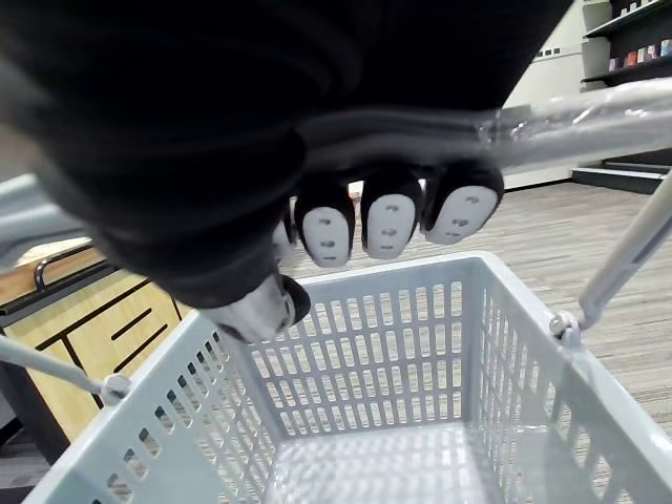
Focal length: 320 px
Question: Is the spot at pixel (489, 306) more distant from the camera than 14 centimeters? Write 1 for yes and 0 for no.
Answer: 1

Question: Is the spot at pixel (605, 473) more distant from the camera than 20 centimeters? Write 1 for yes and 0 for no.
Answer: 0

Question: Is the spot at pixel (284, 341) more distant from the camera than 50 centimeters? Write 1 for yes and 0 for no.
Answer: 0

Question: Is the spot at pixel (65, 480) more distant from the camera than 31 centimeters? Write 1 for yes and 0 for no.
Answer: 0

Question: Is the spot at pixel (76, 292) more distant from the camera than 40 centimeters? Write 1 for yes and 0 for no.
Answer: 1

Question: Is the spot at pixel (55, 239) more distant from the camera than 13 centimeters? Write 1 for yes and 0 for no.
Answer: 0

